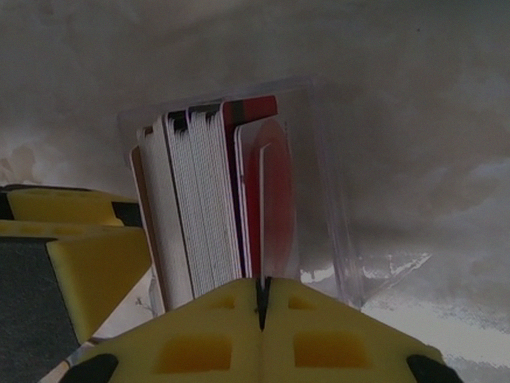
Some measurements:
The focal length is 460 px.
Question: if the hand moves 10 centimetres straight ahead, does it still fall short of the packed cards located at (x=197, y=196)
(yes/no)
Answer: no

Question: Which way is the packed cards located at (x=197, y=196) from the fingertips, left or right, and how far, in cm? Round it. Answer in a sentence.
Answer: Laterally, the packed cards located at (x=197, y=196) lies away from the gripper tips by 2 centimetres to the left.

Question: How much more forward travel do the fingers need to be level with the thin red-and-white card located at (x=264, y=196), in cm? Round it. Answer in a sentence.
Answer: The approach-axis offset between the TCP and the thin red-and-white card located at (x=264, y=196) is 4 centimetres.

